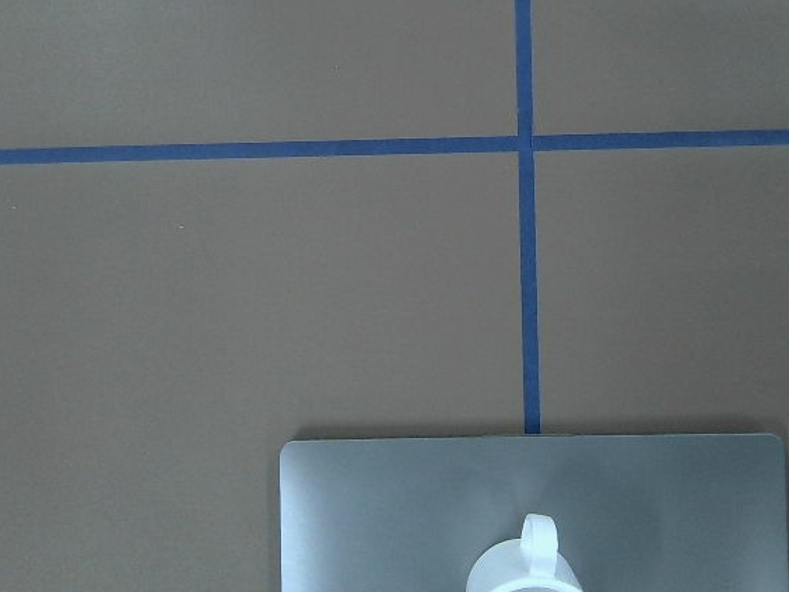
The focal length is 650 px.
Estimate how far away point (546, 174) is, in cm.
41.4
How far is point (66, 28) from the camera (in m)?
0.431
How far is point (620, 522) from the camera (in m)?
0.395
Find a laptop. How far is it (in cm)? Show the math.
Position in the image: (391, 507)
Opposite edges: (279, 512), (788, 512)
Size in pixels = 788 - 279 = 509 px
Physical size ≈ 31.0 cm
Distance = focal length × physical size / size in pixels = 650 × 31.0 / 509 = 39.6 cm
